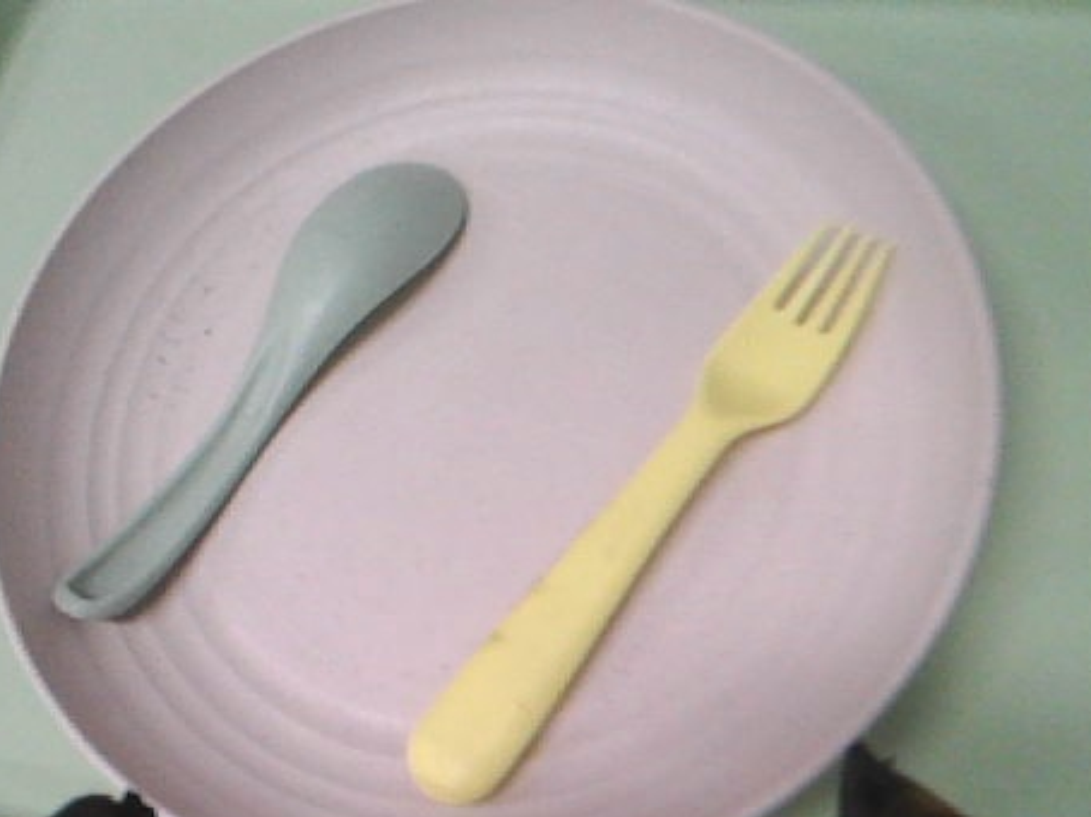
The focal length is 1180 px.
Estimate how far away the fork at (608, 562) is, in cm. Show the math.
Actual size ~ 16.1 cm
Edges: (423, 791), (871, 239)
Apparent size = sqrt((871 - 423)**2 + (791 - 239)**2) = 711 px
Distance from the camera = focal length * actual size / apparent size = 1180 * 16.1 / 711 = 26.7 cm
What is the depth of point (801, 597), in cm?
25.9
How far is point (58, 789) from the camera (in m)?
0.276
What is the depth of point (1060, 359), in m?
0.269
